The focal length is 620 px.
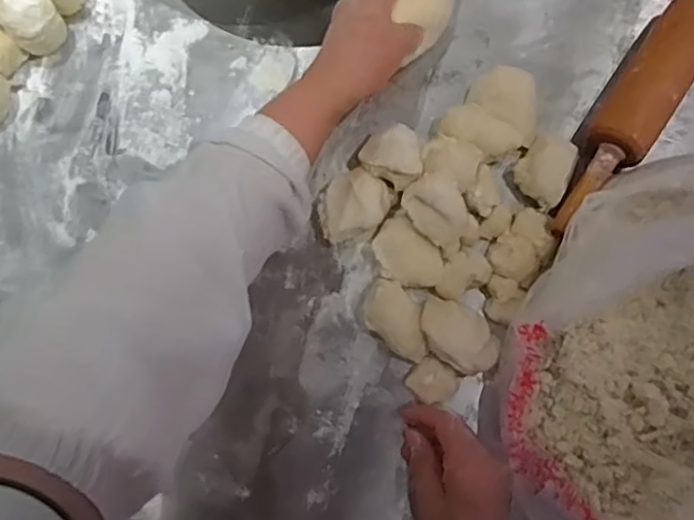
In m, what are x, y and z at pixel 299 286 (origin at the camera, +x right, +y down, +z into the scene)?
(-0.041, 0.023, 0.534)

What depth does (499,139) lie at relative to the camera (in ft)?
1.743

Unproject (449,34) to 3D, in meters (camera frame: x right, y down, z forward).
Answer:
(0.097, -0.212, 0.576)

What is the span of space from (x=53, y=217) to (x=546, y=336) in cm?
43.2

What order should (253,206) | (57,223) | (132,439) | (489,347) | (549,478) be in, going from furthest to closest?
(57,223), (489,347), (549,478), (253,206), (132,439)

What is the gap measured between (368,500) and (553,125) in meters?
0.368

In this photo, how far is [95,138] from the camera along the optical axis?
1.844 feet

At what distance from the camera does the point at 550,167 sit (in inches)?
20.06

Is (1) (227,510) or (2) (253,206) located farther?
(1) (227,510)

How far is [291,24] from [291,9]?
1.5 cm

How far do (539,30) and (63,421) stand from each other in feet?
1.699

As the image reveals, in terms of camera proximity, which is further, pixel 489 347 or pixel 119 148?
pixel 119 148

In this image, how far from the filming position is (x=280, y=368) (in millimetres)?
522

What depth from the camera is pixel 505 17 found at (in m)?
0.580

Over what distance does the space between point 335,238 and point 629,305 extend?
0.798 ft

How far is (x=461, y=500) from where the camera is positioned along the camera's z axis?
448 millimetres

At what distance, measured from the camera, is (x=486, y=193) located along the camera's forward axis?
526 millimetres

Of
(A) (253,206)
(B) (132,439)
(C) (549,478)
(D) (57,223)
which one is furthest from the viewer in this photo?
(D) (57,223)

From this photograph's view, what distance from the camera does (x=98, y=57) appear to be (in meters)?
0.576

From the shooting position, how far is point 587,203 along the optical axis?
0.485 metres

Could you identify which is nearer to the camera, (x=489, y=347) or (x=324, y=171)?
(x=489, y=347)

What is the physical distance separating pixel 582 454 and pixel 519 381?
2.85 inches

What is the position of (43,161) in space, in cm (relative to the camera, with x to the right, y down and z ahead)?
(-27.5, -8.9, 56.2)
